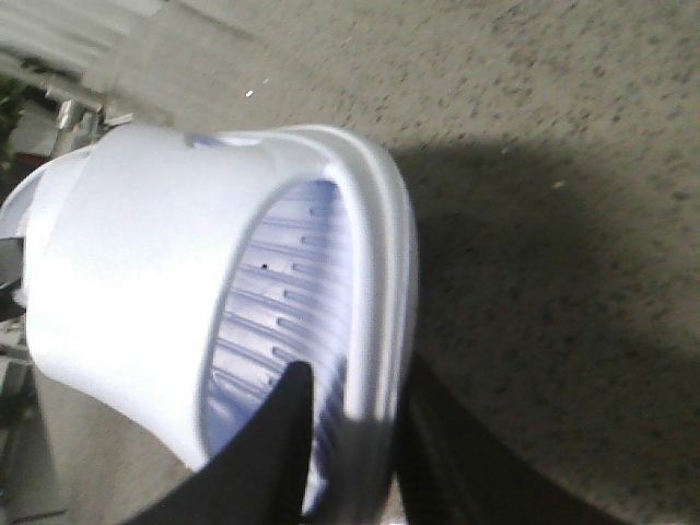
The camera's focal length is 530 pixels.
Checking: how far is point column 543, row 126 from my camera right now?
0.190 m.

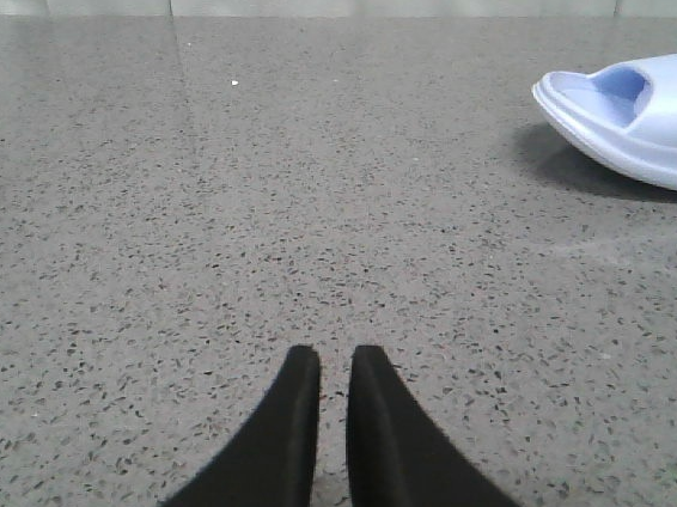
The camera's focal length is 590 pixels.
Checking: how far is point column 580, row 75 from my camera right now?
0.314 m.

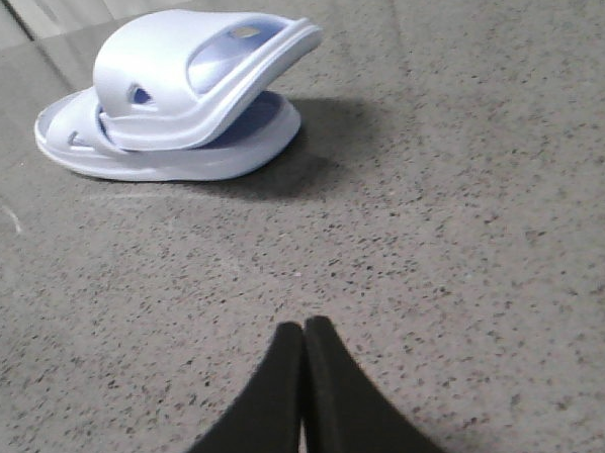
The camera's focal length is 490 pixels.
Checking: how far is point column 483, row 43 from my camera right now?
0.325 m.

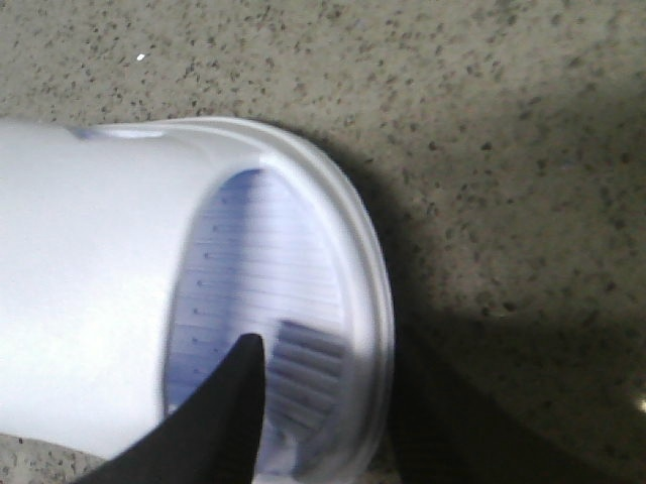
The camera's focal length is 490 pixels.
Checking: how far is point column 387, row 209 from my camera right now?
0.138 m.

